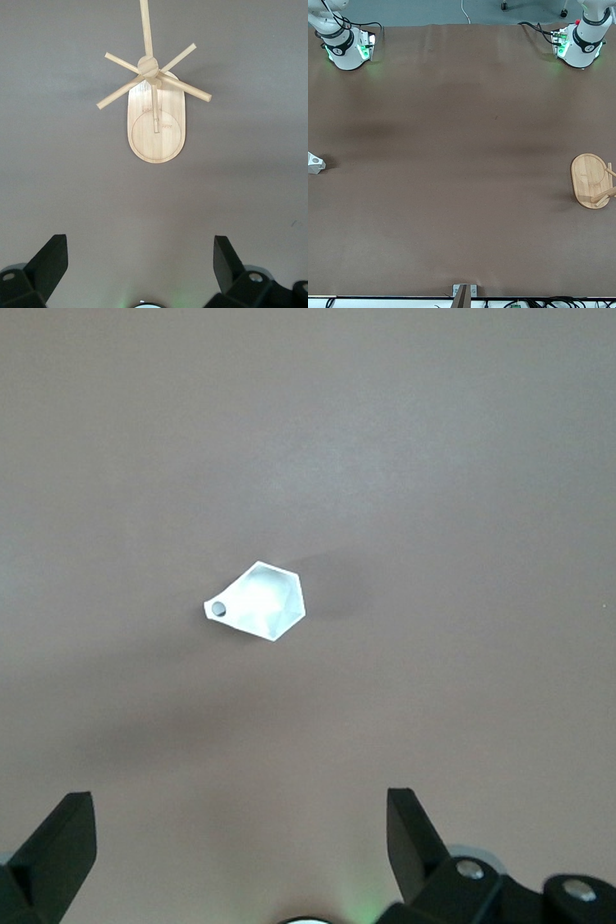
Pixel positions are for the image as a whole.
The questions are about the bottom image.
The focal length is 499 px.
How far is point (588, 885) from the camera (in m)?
0.094
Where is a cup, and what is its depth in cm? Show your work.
Pixel: (259, 601)
Opposite edges: (226, 588), (304, 614)
Span in pixels = sqrt((304 - 226)^2 + (614 - 588)^2) = 82 px
Physical span: about 9.5 cm
Distance from the camera = focal length * physical span / span in pixels = 499 * 9.5 / 82 = 57.8 cm
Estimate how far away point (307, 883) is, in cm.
68.8
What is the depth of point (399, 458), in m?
0.591
